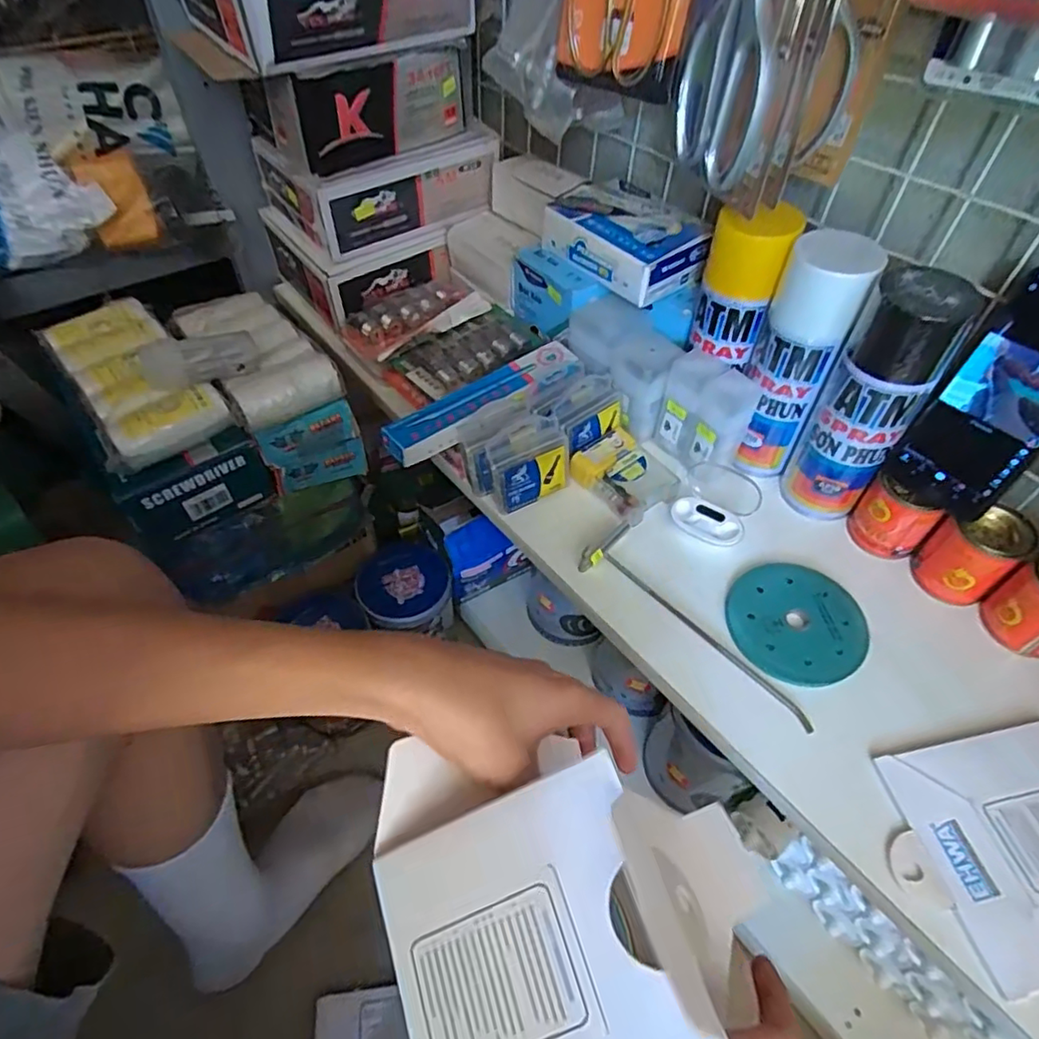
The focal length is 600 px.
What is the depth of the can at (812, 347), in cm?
49.4
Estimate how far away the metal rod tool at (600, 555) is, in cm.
46.1
